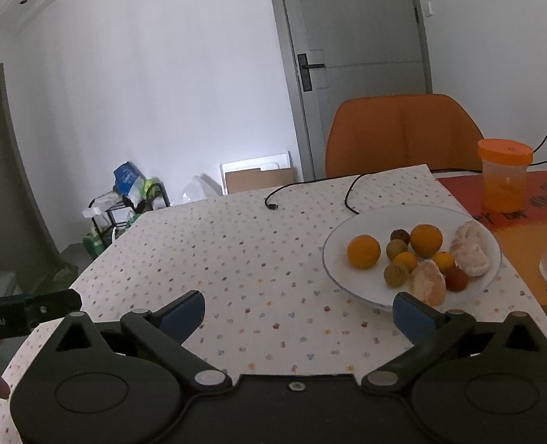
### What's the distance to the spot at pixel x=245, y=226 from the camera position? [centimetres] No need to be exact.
52 centimetres

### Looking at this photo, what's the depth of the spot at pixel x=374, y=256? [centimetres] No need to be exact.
32 centimetres

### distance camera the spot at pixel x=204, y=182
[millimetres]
1851 millimetres

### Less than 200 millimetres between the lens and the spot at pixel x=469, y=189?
no

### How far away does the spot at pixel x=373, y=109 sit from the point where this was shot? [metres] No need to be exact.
0.76 metres

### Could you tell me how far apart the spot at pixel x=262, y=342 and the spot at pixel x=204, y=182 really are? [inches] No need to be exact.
66 inches

